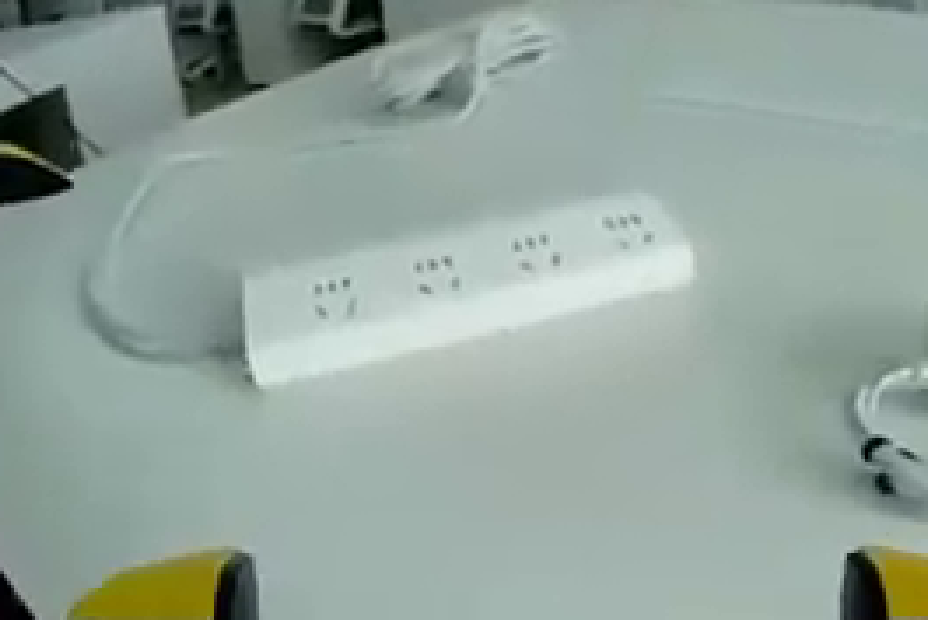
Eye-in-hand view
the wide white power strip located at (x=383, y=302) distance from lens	30.6cm
